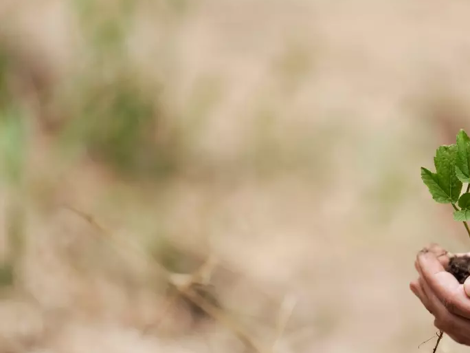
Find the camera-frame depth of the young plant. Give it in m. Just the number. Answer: 0.764
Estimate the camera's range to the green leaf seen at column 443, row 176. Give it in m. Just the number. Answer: 0.769
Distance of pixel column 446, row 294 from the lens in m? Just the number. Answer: 0.790
